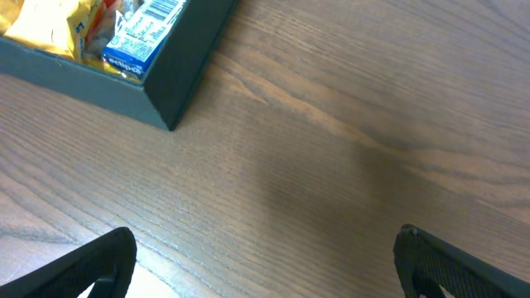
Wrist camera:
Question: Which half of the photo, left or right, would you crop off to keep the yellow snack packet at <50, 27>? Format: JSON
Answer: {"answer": "right"}

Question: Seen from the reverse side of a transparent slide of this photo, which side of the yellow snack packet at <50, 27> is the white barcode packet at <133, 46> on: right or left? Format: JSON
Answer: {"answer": "left"}

